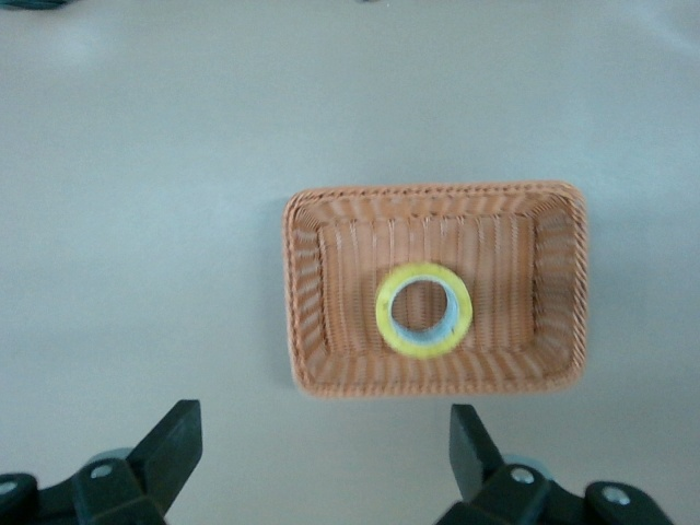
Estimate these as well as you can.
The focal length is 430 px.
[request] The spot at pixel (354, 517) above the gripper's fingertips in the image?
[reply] no
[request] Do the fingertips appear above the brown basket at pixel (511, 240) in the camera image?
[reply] no
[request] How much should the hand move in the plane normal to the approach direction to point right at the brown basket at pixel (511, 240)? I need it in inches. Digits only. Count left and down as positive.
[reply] (-8.4, -2.5)
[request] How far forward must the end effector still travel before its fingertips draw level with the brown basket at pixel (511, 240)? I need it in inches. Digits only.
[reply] 15.2
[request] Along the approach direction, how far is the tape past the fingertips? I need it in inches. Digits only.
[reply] 15.1
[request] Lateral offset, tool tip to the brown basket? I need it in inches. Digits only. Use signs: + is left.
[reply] -8.4
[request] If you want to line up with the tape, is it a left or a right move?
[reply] right
